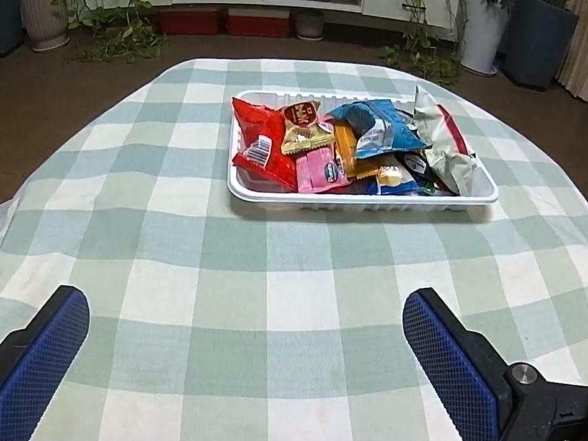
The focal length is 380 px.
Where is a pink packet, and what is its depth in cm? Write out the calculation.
Pixel: (317, 169)
Opposite edges: (296, 176), (340, 164)
Size in pixels = sqrt((340 - 296)^2 + (176 - 164)^2) = 46 px
Actual size ≈ 4.9 cm
Distance = focal length * actual size / size in pixels = 380 * 4.9 / 46 = 40.5 cm
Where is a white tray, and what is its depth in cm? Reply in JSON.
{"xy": [244, 185], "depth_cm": 40.4}
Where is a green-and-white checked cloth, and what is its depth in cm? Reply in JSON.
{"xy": [244, 409], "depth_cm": 23.9}
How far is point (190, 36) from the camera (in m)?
2.334
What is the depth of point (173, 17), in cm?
225.4
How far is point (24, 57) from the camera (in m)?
2.277
